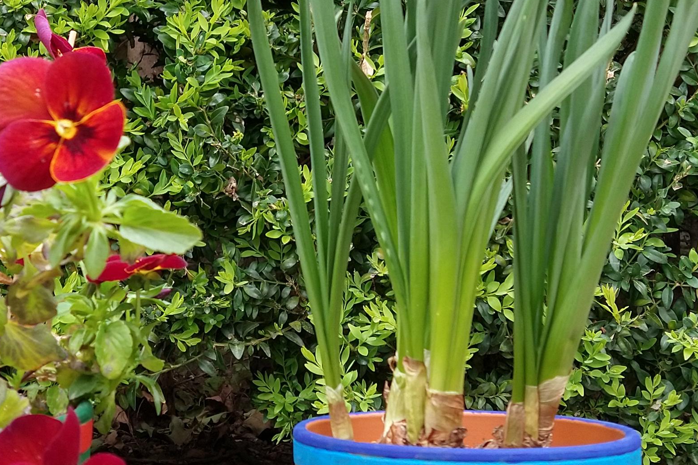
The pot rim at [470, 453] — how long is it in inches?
5.7
